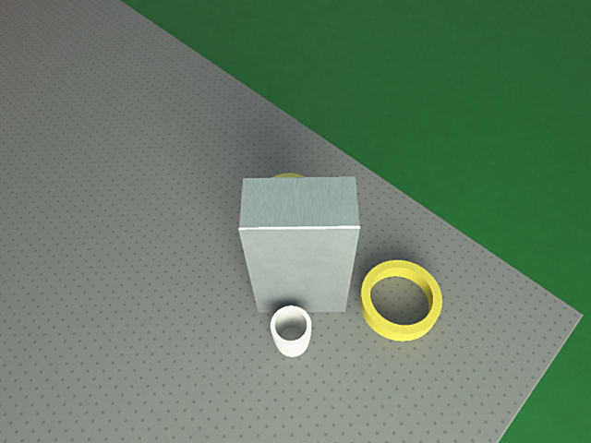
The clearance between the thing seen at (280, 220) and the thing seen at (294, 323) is 0.013 m.
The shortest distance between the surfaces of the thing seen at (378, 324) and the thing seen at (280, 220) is 0.019 m.
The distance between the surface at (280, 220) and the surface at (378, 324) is 0.207 m.
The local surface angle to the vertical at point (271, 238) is 0 degrees.
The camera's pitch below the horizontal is 57 degrees.
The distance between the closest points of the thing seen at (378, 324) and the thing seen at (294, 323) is 0.071 m.
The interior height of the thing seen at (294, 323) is 0.048 m.
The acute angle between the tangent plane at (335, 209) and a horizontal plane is 0 degrees.
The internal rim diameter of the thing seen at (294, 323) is 0.036 m.
